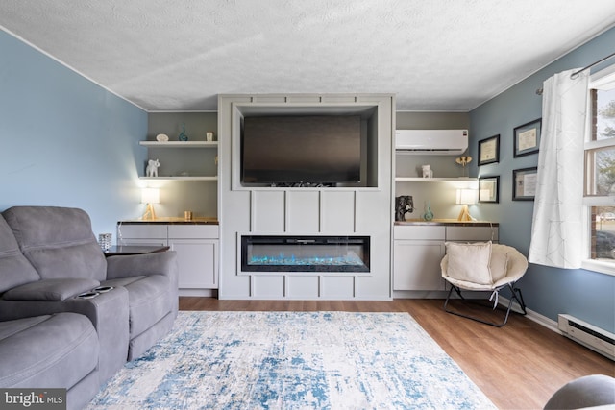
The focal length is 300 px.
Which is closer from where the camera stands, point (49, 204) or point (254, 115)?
point (49, 204)

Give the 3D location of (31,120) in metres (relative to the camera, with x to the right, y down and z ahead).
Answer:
(-2.21, -0.68, 2.38)

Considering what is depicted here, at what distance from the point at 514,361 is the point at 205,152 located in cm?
399

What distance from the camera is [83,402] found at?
149 cm

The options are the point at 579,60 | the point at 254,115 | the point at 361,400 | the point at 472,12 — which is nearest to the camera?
the point at 361,400

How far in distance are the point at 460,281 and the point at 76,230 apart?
11.4ft

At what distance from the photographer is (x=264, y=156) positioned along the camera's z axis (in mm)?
3602

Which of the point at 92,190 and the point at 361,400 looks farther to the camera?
the point at 92,190

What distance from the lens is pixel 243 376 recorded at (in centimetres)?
187

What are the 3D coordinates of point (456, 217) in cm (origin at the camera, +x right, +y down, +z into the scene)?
(205, 17, 409)

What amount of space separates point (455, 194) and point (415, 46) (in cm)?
231

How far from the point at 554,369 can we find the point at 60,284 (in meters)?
3.18

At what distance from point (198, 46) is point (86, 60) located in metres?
1.09

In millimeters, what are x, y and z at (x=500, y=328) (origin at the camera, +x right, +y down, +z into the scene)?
(1746, 1124, 2705)

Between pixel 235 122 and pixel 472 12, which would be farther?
pixel 235 122

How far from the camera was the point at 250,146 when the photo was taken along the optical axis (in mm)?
3609

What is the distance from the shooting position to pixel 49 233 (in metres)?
2.17

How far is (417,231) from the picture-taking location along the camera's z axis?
351cm

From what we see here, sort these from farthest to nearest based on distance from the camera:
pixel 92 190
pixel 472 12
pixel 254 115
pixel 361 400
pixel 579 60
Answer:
pixel 254 115
pixel 92 190
pixel 579 60
pixel 472 12
pixel 361 400

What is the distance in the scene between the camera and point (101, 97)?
10.5ft

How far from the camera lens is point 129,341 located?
6.44ft

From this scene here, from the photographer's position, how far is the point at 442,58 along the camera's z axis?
2615mm

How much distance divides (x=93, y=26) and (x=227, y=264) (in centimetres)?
248
